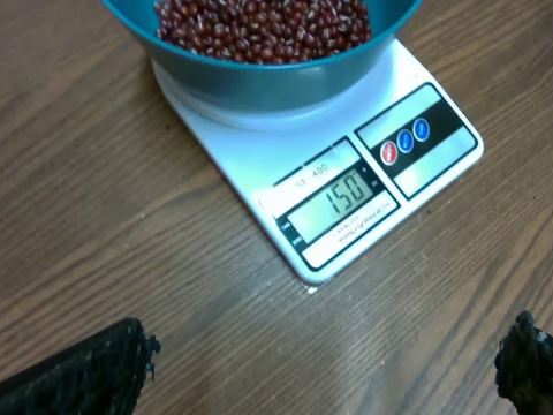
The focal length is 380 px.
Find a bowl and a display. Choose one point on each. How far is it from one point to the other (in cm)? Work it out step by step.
Bowl: at (244, 87), depth ≈ 16.6 cm
Display: at (345, 195), depth ≈ 22.5 cm
Offset across the image ≈ 6.5 cm
Depth offset = 22.5 − 16.6 = 5.9 cm
Distance = √(offset across the image² + depth offset²) = √(6.5² + 5.9²) = 8.8 cm
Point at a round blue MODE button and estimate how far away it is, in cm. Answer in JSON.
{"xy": [421, 128], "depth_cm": 24.4}
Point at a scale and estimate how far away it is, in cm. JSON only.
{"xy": [334, 166], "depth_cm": 22.8}
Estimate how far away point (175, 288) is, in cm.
21.5
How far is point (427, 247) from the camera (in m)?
0.238
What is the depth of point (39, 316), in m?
0.203
